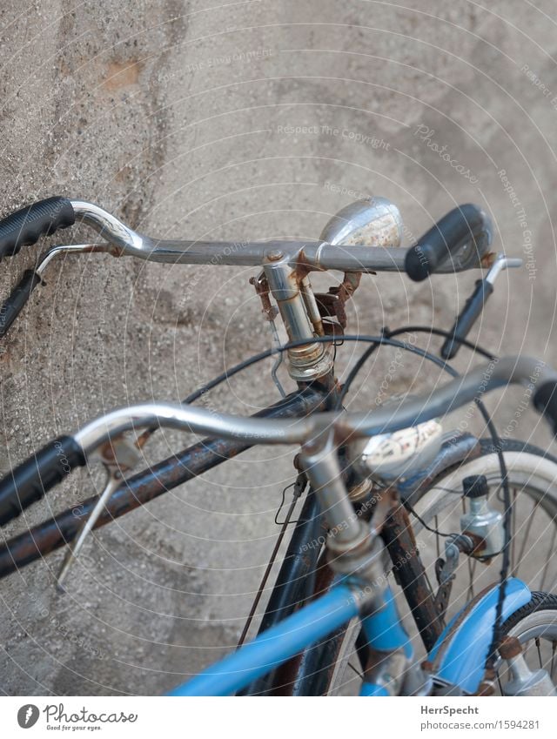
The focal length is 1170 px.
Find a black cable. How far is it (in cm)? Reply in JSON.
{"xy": [501, 466], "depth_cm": 132.8}
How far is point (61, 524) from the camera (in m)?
1.120
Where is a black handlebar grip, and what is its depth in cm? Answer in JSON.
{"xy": [447, 240], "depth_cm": 109.7}
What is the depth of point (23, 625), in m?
1.592
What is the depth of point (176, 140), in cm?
176.9
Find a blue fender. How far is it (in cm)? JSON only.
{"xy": [473, 635], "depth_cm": 138.4}
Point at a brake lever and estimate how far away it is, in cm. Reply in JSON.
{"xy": [114, 469], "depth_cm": 104.9}
